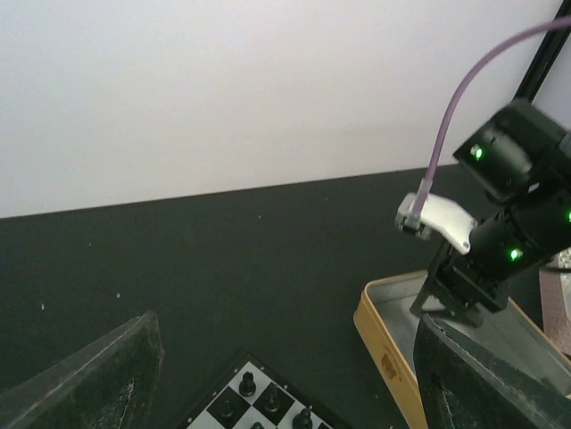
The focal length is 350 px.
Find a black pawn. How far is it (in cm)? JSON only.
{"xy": [246, 388], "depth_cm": 34.8}
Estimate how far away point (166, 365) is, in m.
0.382
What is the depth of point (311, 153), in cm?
69.7
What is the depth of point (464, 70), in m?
0.699
